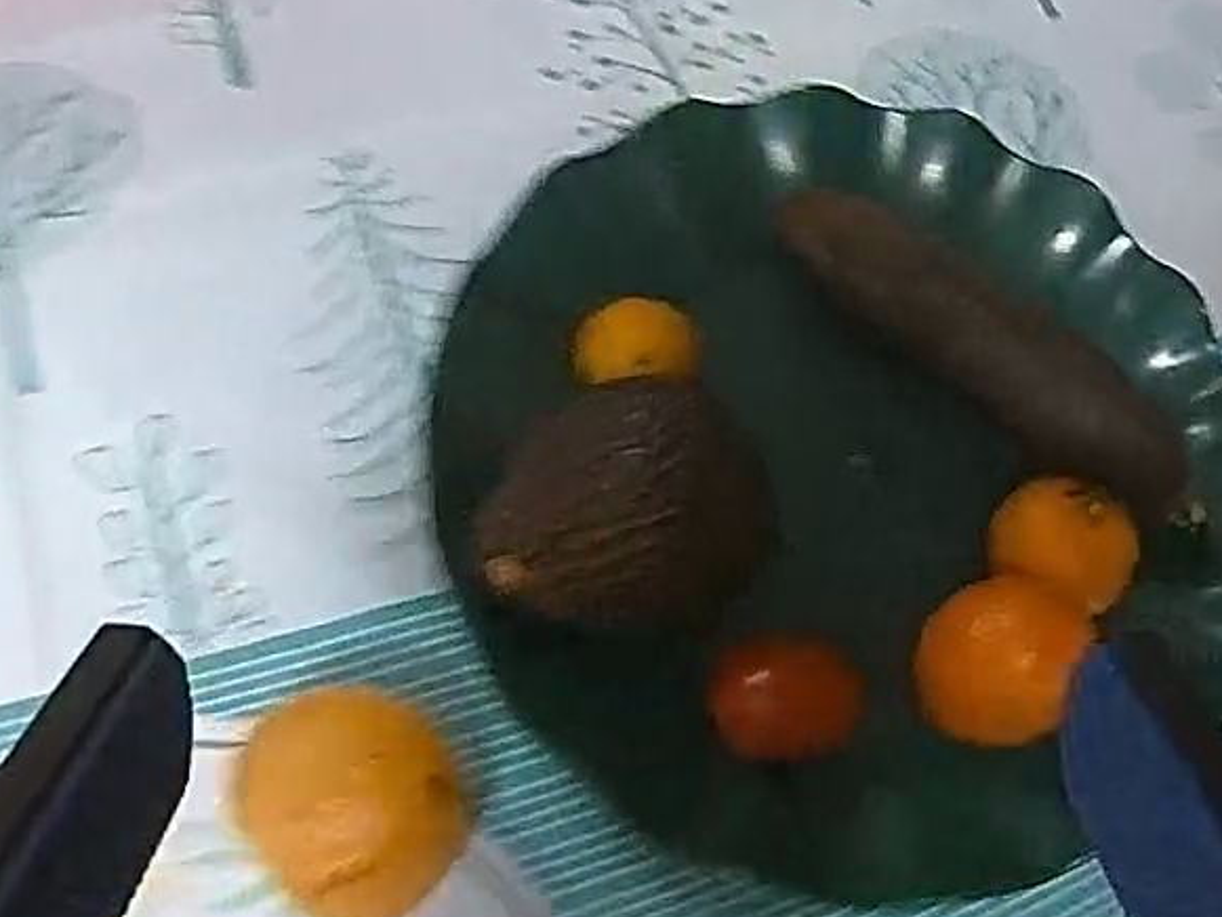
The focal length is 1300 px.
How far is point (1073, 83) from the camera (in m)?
0.450
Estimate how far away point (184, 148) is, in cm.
38.7
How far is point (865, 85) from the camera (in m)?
0.434
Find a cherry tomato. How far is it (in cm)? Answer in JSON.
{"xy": [787, 697], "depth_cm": 28.6}
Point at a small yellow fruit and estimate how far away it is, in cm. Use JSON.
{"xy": [636, 335], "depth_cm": 32.8}
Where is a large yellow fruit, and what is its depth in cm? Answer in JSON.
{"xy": [343, 783], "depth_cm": 24.9}
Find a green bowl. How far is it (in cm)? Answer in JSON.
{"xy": [892, 478], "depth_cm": 34.7}
